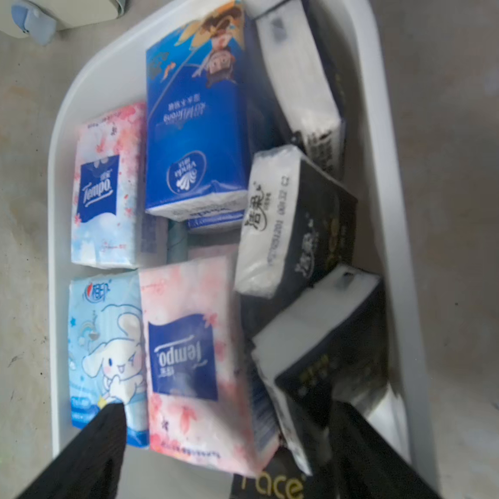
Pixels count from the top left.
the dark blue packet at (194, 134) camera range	11 cm
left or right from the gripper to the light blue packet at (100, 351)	left
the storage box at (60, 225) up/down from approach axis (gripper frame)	up 3 cm
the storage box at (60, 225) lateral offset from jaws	left 8 cm
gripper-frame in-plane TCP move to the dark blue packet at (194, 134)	left 1 cm, up 8 cm
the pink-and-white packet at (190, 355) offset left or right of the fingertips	left 1 cm
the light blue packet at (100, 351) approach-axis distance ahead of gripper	4 cm
